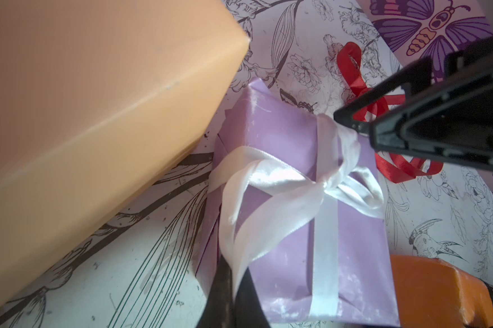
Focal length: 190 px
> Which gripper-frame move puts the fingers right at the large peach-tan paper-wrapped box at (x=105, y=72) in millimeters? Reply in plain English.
32 millimeters left, 84 millimeters up and 11 millimeters back.
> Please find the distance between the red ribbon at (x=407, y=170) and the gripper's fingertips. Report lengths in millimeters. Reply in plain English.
341 millimeters away.
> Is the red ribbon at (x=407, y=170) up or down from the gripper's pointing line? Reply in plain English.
Move down.
